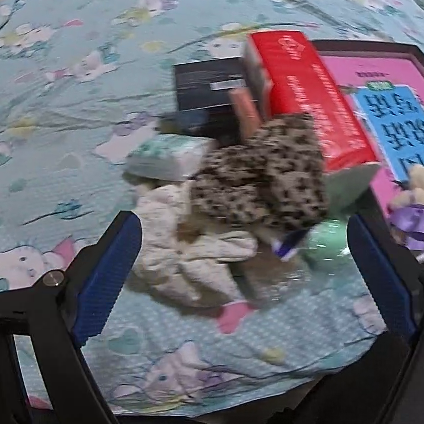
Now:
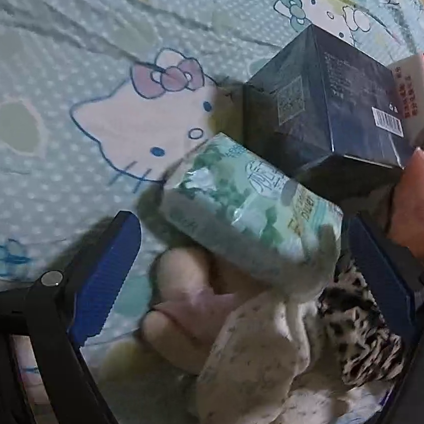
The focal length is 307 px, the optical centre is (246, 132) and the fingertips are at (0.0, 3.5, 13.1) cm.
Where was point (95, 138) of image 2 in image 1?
[103, 157]
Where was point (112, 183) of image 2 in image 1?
[112, 169]
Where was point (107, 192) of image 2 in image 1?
[109, 172]
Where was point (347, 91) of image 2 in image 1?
[190, 84]
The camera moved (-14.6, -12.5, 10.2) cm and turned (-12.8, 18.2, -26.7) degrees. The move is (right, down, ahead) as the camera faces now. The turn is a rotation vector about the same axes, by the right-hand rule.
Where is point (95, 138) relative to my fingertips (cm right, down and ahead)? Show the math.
Match in image 1: (103, 157)
Lens distortion: too large to triangulate
Depth ≈ 12.4 cm
Right of the camera ≈ -6.7 cm
Down from the camera ≈ 0.3 cm
From the fingertips = (right, down, depth) - fingertips = (-6.7, 0.3, 12.4) - (0.0, 3.5, 13.1) = (-6.7, -3.2, -0.7) cm
Would closing now pinch that exact spot? no
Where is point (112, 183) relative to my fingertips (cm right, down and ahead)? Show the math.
Match in image 1: (112, 169)
Lens distortion: noticeable, but triangulation still works here
With the camera's turn undone = (112, 169) rotated by (12.8, -18.2, 26.7) degrees = (-16, -5)
Parallax in y = -5 - 183 = -188 px
Pixels from centre = -5 - 132 = -137 px
Depth = (focal length * move down - pixels from centre * move ahead) / parallax = (307 * (-12.5) - (-137) * 10.2) / (-188) = (-3837.5 - (-1397.4)) / (-188) = -2440.1 / (-188) = 13.0 cm
Right of the camera ≈ -6.2 cm
Down from the camera ≈ 2.3 cm
From the fingertips = (right, down, depth) - fingertips = (-6.2, 2.3, 13.0) - (0.0, 3.5, 13.1) = (-6.2, -1.2, -0.1) cm
Would closing now pinch that exact spot? no
